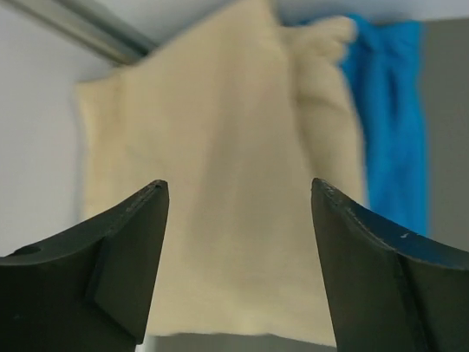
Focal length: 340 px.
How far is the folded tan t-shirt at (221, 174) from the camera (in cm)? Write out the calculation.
Real size ≈ 22.3 cm
Endpoints: (211, 14), (231, 333)
Apparent size = √((231 − 211)² + (333 − 14)²) = 320 px
Depth = focal length × real size ÷ apparent size = 340 × 22.3 ÷ 320 = 23.7 cm
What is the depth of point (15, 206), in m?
0.236
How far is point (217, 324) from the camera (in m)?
0.217
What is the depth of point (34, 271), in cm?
5.4
